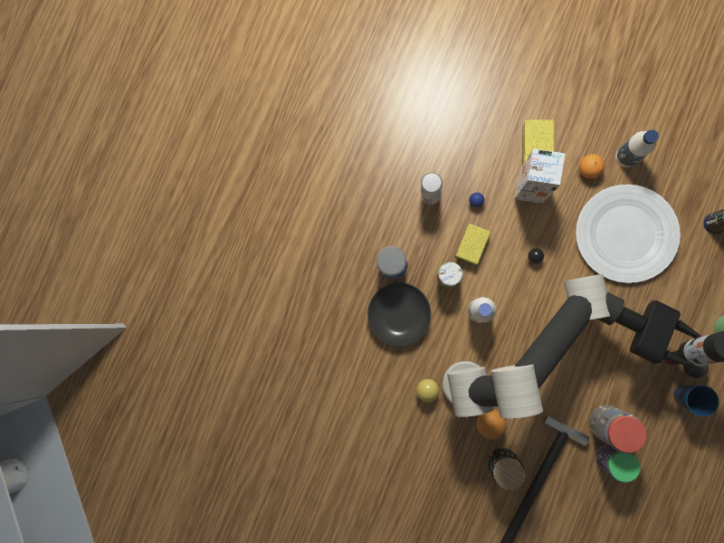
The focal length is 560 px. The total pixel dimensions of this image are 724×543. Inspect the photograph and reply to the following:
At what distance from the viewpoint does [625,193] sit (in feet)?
4.658

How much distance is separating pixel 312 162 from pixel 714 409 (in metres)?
1.151

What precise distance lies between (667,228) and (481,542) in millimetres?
912

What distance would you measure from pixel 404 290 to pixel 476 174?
36.0 cm

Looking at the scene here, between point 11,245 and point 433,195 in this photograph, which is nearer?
point 433,195

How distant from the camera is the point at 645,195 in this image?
1413 mm

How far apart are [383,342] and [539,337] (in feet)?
1.373

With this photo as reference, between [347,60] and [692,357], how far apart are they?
1.129 metres

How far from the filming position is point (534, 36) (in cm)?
149.4

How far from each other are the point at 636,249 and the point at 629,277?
0.076 meters

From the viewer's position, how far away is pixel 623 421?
1.242 m

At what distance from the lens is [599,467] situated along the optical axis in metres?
1.381

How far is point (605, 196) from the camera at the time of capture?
4.671 feet

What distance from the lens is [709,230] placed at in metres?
1.387

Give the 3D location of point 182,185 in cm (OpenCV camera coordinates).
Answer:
(-50.3, -23.9, 156.9)

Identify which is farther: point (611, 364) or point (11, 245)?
point (11, 245)

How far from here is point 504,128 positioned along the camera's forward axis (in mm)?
1481

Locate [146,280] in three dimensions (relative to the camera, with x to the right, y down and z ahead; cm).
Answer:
(-59.9, 2.4, 155.6)

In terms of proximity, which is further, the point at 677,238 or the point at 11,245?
the point at 11,245

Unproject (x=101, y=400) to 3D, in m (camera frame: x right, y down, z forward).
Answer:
(-0.715, 0.354, 1.540)

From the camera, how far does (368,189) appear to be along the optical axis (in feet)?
4.947
